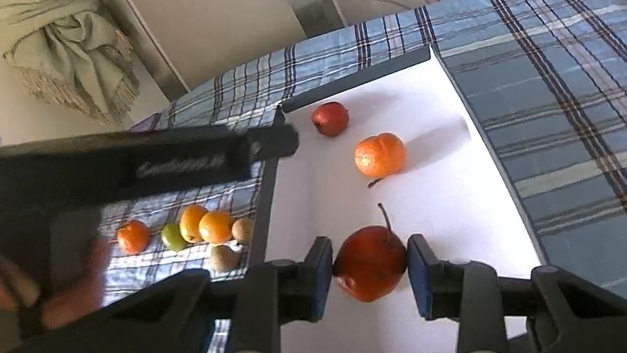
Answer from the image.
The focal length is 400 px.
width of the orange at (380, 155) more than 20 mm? yes
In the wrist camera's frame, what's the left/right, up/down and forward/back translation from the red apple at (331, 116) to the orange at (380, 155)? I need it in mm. right by 43 / down by 36 / back by 78
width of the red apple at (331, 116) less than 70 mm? yes
